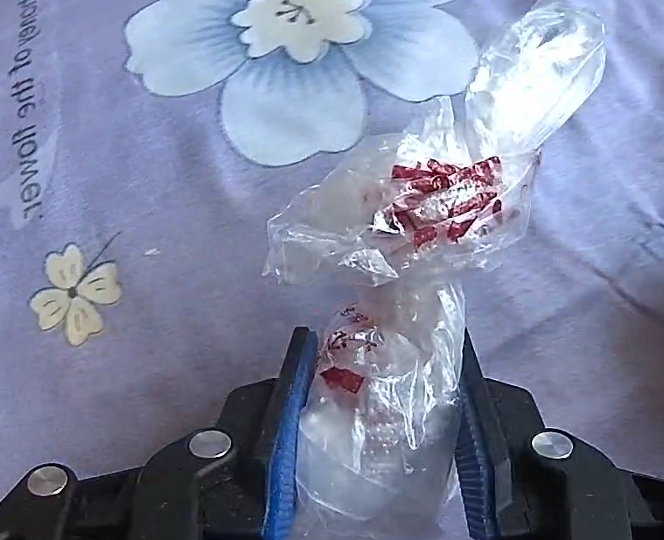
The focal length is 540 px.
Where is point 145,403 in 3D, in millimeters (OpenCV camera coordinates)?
(-65, 47, 178)

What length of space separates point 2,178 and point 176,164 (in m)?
0.089

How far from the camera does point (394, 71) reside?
0.215 m

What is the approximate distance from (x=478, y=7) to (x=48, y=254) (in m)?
0.220

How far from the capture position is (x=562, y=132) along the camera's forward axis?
0.659 ft

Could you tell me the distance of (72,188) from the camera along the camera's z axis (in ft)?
0.681

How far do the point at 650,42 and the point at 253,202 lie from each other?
8.02 inches

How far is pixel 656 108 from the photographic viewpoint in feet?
0.662

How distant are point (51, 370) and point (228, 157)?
10.9cm

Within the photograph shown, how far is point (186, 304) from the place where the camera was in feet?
0.619

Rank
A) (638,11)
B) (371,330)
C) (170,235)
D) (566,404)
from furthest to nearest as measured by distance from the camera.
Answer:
(638,11)
(170,235)
(566,404)
(371,330)

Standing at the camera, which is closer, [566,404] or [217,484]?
[217,484]

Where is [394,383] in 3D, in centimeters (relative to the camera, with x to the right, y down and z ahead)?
(1.1, 2.1, 9.8)

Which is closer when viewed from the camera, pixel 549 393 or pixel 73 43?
pixel 549 393

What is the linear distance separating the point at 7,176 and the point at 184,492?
20.3 centimetres

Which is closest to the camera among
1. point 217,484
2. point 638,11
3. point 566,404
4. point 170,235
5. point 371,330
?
point 217,484

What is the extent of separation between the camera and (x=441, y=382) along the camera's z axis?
0.100 m

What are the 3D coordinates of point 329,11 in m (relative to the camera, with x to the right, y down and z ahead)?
(-0.003, -0.118, 0.229)

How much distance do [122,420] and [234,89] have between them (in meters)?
0.140

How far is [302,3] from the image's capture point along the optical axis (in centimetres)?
23.3

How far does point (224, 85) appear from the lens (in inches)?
8.64

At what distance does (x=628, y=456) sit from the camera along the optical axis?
0.519 ft

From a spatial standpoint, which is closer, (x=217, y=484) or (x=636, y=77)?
(x=217, y=484)
